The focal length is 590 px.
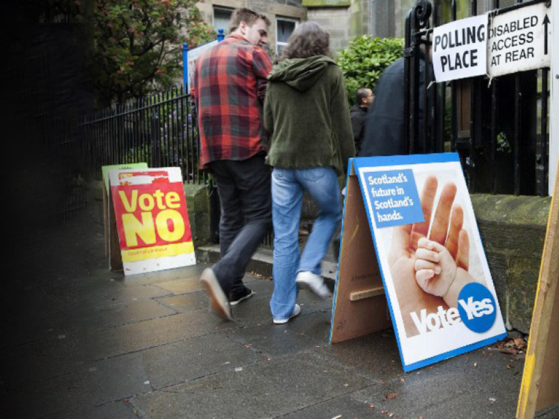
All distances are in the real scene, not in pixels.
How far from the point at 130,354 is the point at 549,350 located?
220cm

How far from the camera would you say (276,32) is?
57.2 ft

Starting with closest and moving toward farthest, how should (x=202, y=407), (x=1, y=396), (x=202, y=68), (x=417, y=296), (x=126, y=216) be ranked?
(x=1, y=396) < (x=202, y=407) < (x=417, y=296) < (x=202, y=68) < (x=126, y=216)

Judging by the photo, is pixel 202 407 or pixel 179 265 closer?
pixel 202 407

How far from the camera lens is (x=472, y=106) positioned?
3.78 m

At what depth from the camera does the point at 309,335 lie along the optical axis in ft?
11.8

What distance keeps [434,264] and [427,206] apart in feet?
1.08

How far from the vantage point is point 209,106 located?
4101 mm

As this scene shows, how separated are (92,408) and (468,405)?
5.43 ft

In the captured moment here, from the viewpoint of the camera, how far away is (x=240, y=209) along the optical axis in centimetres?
443

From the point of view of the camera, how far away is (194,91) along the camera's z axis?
4340 millimetres

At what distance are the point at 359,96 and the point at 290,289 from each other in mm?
3239

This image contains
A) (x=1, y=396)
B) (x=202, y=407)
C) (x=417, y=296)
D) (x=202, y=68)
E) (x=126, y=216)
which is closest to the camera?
(x=1, y=396)

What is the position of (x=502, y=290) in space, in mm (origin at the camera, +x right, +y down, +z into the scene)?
(1303, 472, 3428)

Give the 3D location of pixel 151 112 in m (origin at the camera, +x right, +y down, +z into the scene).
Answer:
(-1.61, -1.22, 7.38)

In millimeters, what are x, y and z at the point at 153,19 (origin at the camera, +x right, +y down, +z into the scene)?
(-2409, -3620, 11218)

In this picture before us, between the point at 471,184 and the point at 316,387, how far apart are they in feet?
6.05

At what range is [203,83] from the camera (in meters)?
4.10

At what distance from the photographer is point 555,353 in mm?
2251

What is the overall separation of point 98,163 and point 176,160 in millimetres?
6855

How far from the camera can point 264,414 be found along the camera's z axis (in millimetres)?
2524

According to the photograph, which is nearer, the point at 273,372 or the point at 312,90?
the point at 273,372
